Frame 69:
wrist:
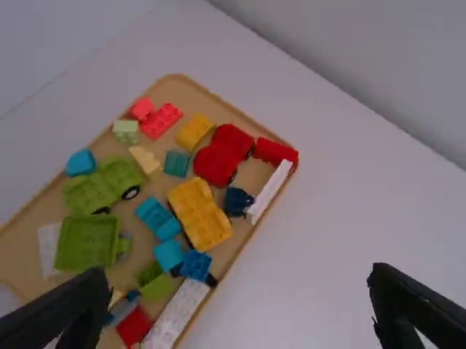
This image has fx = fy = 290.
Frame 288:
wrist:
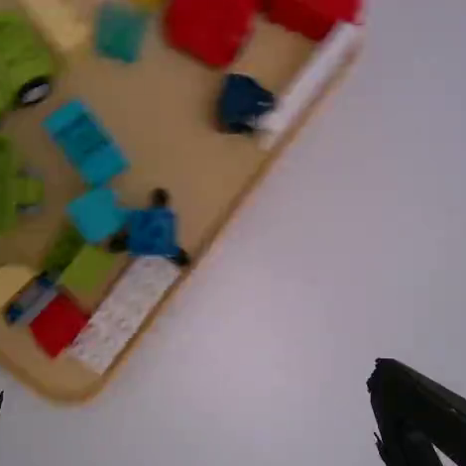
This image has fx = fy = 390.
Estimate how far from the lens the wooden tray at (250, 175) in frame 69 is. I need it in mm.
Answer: Approximately 432mm.
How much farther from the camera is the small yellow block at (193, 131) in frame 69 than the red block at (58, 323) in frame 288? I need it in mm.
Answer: 158mm.
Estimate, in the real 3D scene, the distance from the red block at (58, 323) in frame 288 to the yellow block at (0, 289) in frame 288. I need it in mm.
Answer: Approximately 45mm.
